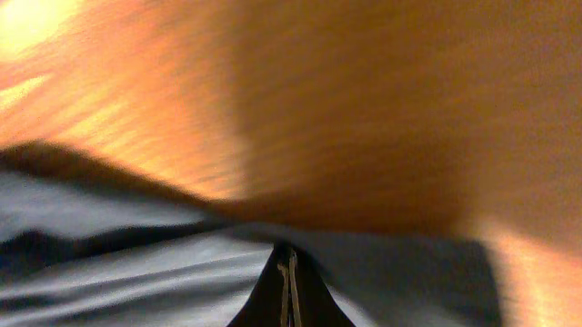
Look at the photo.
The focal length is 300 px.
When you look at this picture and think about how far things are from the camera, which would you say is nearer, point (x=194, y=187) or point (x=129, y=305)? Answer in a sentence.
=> The nearer one is point (x=194, y=187).
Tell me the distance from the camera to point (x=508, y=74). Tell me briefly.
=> 6.1 centimetres.
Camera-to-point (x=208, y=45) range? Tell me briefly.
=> Around 7.4 centimetres.
